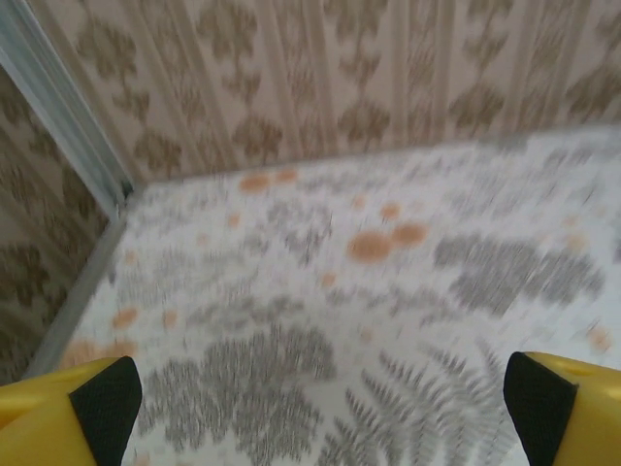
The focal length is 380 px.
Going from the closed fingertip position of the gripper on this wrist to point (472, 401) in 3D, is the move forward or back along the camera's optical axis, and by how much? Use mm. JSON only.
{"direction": "forward", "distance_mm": 157}

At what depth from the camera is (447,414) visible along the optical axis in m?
0.247

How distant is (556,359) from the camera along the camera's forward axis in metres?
0.083

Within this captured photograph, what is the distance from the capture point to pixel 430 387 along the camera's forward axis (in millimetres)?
261

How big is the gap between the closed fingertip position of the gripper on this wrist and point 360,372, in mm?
198

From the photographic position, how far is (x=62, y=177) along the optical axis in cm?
46.5

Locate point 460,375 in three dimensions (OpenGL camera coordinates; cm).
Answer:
(10.3, -10.0, -26.4)

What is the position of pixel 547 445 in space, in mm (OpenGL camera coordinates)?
(49, -44, -78)

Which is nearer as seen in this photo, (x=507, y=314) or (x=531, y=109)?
(x=507, y=314)

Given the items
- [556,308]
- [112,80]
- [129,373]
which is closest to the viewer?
[129,373]

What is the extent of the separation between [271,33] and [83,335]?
0.359m

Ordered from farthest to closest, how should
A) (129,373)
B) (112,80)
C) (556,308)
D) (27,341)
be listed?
(112,80)
(27,341)
(556,308)
(129,373)

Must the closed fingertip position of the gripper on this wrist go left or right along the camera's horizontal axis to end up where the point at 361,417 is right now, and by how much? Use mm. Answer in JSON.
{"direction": "right", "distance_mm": 30}

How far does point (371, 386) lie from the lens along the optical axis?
268 millimetres

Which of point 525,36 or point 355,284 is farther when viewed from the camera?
point 525,36

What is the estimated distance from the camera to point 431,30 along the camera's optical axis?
0.409m

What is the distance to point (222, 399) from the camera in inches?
10.93

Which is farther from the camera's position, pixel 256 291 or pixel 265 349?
pixel 256 291

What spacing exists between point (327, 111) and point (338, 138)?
1.60 inches

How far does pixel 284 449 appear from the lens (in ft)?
0.811

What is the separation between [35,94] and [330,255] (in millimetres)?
377

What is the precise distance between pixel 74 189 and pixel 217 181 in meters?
0.186

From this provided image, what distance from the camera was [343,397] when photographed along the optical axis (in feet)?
0.871

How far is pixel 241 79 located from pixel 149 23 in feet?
0.360

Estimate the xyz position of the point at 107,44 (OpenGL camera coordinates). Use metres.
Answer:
(-0.232, 0.212, -0.420)

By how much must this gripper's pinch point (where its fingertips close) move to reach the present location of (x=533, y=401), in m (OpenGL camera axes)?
(0.046, -0.002, 0.012)

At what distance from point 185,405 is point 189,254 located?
6.33 inches
